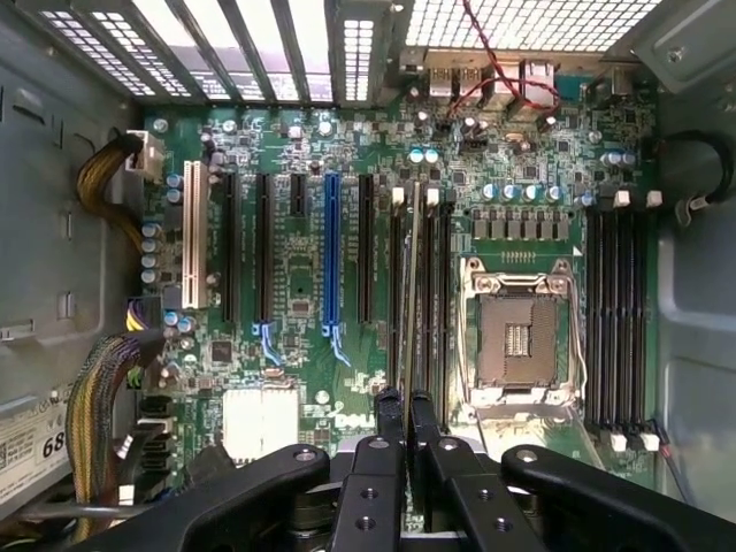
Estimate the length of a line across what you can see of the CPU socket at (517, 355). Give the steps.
Physical size ≈ 8.0 cm
Edge pixels: (517, 274), (517, 403)
Apparent size = 403 - 274 = 129 px
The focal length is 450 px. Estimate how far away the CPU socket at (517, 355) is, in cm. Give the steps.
Distance from the camera = focal length × physical size / apparent size = 450 × 8.0 / 129 = 27.9 cm
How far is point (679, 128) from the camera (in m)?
0.268
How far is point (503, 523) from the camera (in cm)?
7.7
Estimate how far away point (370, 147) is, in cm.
28.0
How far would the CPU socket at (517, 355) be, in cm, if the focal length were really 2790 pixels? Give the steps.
Distance from the camera = focal length × physical size / apparent size = 2790 × 8.0 / 129 = 173.0 cm
